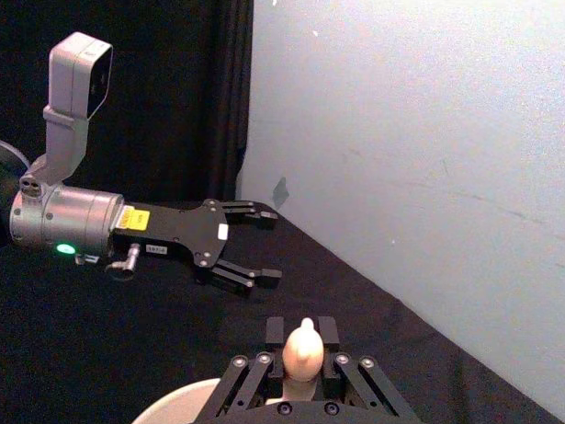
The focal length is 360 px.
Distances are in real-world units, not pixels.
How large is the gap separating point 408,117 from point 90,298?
472mm

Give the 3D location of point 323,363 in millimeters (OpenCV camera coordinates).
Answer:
(16, 58, 139)

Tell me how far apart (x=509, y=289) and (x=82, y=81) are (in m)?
0.441

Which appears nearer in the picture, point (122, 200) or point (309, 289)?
point (122, 200)

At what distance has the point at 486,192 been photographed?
41.0 centimetres

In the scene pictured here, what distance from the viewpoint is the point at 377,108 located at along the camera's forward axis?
1.804 ft

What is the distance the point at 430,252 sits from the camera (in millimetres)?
480

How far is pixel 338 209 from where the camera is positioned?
641 millimetres

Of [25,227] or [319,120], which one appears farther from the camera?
[319,120]

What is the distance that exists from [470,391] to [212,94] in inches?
32.51

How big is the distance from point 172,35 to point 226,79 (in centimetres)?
15.6

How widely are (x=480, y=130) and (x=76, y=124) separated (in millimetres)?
405

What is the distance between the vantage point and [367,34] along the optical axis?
1.828 feet

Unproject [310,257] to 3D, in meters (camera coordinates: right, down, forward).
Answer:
(0.049, 0.077, 0.622)

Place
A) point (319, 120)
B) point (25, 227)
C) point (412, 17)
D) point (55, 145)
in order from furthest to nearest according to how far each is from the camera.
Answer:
point (319, 120) → point (412, 17) → point (25, 227) → point (55, 145)

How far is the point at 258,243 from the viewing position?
656mm

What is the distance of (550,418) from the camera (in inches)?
13.55

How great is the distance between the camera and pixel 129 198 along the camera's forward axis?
3.022 feet

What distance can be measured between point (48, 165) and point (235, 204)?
0.558ft

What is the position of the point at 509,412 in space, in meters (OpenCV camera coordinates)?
(0.220, 0.194, 0.345)

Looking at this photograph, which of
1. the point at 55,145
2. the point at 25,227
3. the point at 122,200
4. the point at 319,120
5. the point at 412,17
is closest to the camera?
the point at 55,145

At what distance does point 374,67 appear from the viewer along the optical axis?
54.9cm
